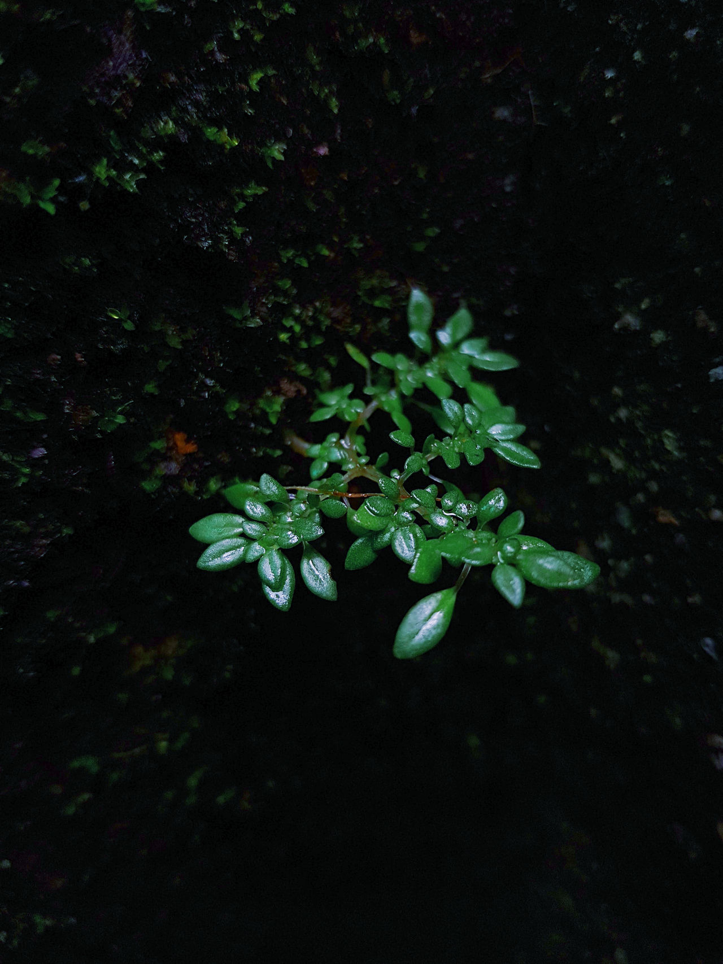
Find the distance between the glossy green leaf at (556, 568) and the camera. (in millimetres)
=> It's roughly 59 millimetres from the lens.
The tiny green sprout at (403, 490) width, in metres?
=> About 0.04 metres, judging by the image.
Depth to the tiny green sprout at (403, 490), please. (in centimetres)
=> I'd say 7 centimetres.
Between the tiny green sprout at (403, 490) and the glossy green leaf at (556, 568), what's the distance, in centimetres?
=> approx 2 centimetres
